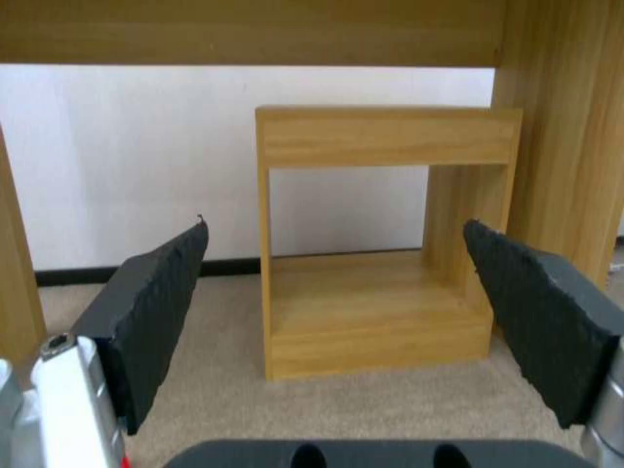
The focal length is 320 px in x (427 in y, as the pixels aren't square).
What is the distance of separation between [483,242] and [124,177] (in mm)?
1218

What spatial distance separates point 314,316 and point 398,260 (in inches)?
15.84

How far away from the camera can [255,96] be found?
1.076 m

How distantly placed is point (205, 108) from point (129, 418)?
3.613 ft

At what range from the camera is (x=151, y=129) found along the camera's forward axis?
106.3cm

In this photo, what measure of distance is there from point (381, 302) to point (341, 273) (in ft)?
0.563

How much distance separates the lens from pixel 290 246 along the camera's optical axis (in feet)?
3.956

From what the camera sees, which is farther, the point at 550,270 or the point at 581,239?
the point at 581,239

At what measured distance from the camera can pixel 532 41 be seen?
0.733m

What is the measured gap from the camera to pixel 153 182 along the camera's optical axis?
1105 mm

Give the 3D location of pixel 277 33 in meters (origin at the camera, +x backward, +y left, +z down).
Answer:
(-0.775, 0.083, -0.374)

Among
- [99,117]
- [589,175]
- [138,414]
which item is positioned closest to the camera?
[138,414]

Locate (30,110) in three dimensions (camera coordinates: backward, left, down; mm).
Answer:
(-1002, 898, -301)

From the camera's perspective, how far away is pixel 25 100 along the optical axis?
39.12 inches

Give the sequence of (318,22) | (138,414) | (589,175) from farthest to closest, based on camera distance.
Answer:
(318,22)
(589,175)
(138,414)

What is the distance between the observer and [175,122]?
106.8 cm

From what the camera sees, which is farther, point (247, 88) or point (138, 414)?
point (247, 88)

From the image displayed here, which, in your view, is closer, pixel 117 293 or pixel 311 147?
pixel 117 293

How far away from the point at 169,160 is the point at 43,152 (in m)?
0.398

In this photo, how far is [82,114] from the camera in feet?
3.363

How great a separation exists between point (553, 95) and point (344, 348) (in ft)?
2.096

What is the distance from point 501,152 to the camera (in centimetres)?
69.3

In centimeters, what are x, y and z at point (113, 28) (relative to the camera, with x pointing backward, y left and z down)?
(-73.3, 46.5, -36.5)
